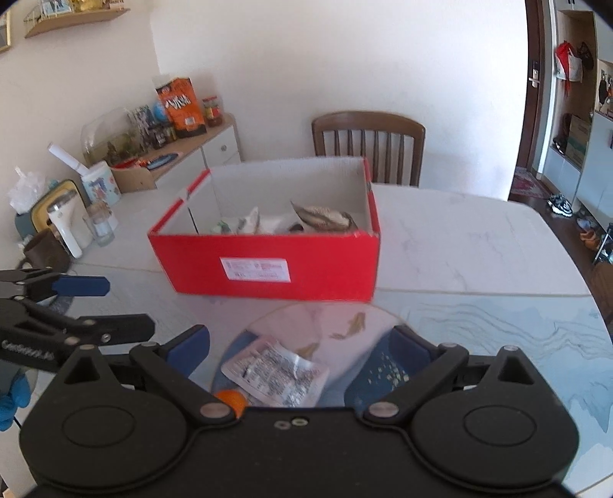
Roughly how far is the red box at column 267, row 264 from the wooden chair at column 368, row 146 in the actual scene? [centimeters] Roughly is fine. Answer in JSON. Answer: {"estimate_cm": 96}
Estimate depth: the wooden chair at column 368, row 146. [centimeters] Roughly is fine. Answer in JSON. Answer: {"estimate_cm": 109}
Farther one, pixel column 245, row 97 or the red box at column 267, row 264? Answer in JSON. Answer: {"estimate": "pixel column 245, row 97"}
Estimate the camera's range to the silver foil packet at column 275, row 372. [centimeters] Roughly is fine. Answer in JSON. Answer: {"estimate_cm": 27}
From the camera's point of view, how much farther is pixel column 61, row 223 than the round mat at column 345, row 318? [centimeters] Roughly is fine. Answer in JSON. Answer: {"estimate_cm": 12}
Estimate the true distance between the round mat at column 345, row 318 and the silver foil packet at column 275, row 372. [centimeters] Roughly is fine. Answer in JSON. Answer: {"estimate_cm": 11}
